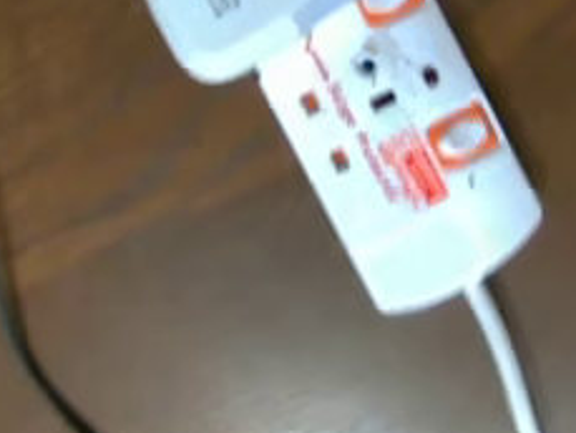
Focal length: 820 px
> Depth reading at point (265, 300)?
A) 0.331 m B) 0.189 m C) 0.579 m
A
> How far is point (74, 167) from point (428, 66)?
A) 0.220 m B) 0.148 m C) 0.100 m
B
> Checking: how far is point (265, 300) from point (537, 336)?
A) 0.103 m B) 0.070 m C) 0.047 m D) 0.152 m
A
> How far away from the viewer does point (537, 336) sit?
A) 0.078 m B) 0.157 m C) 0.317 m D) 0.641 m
C
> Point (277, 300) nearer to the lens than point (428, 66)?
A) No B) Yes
A
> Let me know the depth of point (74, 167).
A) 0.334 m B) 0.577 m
A
